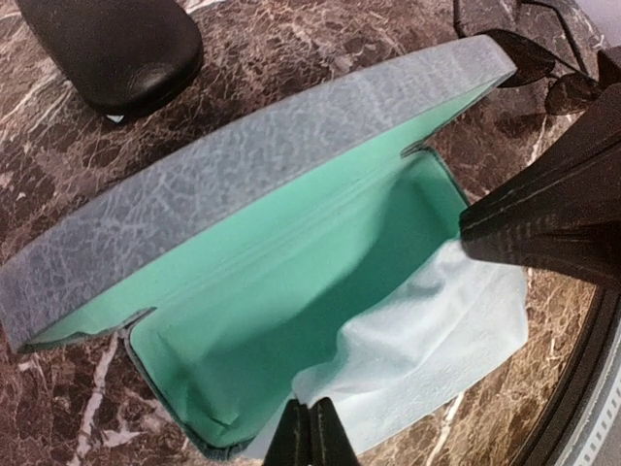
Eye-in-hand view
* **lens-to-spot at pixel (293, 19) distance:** 16 centimetres
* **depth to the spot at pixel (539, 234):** 9 centimetres
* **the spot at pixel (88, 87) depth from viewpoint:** 11 centimetres
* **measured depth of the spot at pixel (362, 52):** 17 centimetres
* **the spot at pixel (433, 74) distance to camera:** 7 centimetres
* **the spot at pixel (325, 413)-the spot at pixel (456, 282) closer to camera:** The spot at pixel (325, 413)
